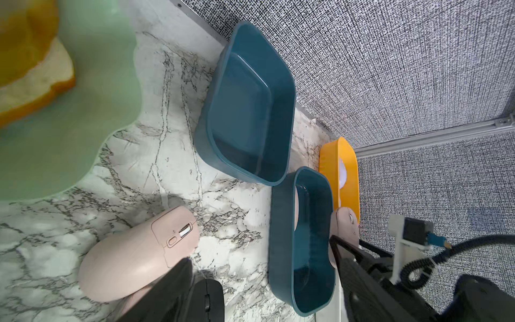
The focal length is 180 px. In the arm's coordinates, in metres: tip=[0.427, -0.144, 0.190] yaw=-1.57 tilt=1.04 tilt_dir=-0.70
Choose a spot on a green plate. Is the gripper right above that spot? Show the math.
Green plate: pixel (51, 144)
Spot straight below the gripper: (163, 240)
Error right in the picture ≈ -0.093 m
Error up in the picture ≈ 0.079 m
Picture right, in the arm's axes = (cos(yaw), sin(yaw)) = (cos(-1.57), sin(-1.57)) = (0.001, -1.000)
Picture up, in the arm's axes = (-sin(yaw), cos(yaw)) = (1.000, 0.001)
Move = error right · picture right + error up · picture up = -0.093 · (0.001, -1.000) + 0.079 · (1.000, 0.001) = (0.079, 0.093) m
New position = tip + move = (0.427, -0.144) + (0.079, 0.093) = (0.506, -0.051) m
Length of the move = √(0.079² + 0.093²) = 0.122 m
Lined up (within 0.02 m)? 0.122 ≥ 0.02, so no
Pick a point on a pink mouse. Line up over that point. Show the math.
Pink mouse: pixel (136, 255)
Spot straight below the gripper: (163, 240)
Error right in the picture ≈ -0.022 m
Error up in the picture ≈ -0.010 m
Picture right, in the arm's axes = (cos(yaw), sin(yaw)) = (cos(-1.57), sin(-1.57)) = (0.001, -1.000)
Picture up, in the arm's axes = (-sin(yaw), cos(yaw)) = (1.000, 0.001)
Move = error right · picture right + error up · picture up = -0.022 · (0.001, -1.000) + (-0.010) · (1.000, 0.001) = (-0.010, 0.022) m
New position = tip + move = (0.427, -0.144) + (-0.010, 0.022) = (0.417, -0.122) m
Length of the move = √((-0.010)² + 0.022²) = 0.024 m
Lined up already (within 0.02 m)? 0.024 ≥ 0.02, so no
